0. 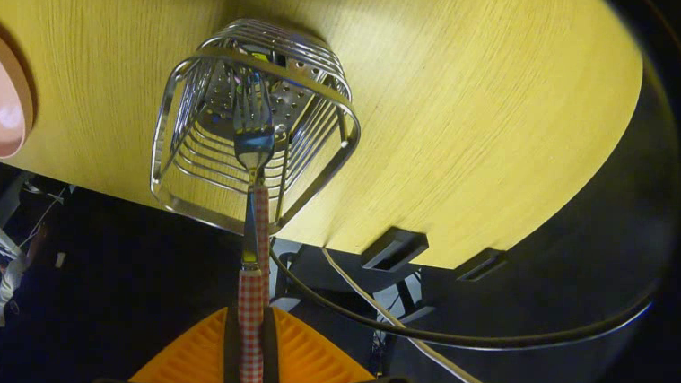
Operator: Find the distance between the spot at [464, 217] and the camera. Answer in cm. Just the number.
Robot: 30.1
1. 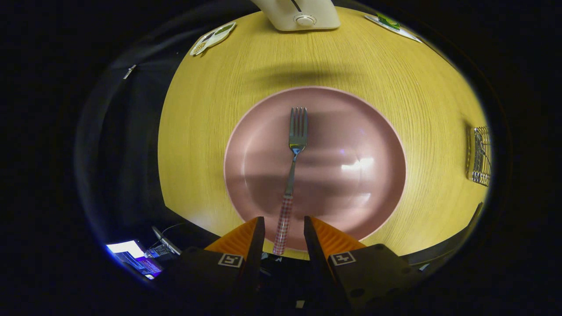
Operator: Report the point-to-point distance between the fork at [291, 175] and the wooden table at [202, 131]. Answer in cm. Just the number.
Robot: 19.0
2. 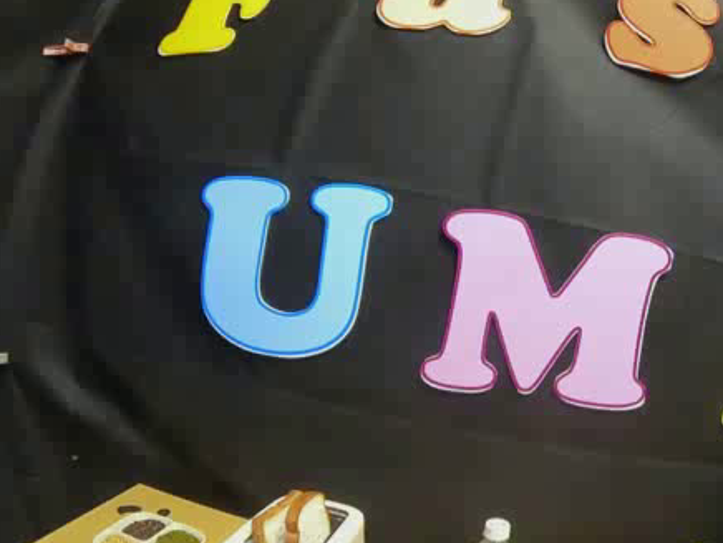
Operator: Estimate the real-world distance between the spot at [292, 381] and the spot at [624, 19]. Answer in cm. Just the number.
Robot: 90.7
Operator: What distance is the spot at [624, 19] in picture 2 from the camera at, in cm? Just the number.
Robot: 77.9
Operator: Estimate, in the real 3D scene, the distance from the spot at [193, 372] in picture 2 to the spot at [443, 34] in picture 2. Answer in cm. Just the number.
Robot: 79.4
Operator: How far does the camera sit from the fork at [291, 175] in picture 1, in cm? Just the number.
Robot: 17.0
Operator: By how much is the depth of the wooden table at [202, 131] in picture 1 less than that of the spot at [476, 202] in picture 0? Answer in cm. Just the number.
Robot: 5.2
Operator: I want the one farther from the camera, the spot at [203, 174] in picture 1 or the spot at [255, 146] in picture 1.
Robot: spot at [203, 174] in picture 1
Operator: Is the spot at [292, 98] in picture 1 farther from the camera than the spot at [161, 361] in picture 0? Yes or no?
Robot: Yes.
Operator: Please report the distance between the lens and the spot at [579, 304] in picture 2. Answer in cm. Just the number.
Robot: 78.3
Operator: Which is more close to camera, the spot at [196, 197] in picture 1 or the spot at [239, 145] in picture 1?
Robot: spot at [239, 145] in picture 1
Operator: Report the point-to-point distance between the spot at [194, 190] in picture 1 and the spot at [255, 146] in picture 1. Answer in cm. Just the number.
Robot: 18.1
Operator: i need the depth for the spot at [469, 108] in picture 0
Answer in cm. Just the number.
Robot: 19.9
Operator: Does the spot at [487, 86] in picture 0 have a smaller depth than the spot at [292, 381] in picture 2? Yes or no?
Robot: Yes.
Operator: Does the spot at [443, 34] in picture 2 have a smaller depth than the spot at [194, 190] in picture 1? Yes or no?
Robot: No.
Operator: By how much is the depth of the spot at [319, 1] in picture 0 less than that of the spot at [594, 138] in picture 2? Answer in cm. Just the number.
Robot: 64.6
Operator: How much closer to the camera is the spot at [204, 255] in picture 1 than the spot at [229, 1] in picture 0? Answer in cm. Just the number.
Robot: 7.5
